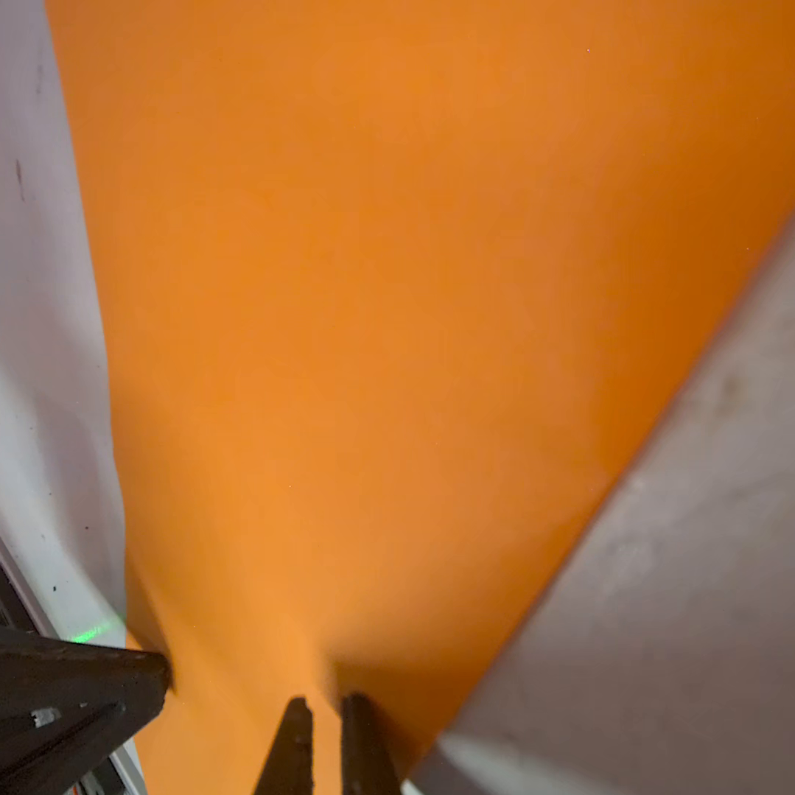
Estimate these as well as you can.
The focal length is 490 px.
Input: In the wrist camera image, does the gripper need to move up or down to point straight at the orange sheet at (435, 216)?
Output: up
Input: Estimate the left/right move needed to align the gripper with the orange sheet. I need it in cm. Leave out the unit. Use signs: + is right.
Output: 1.1
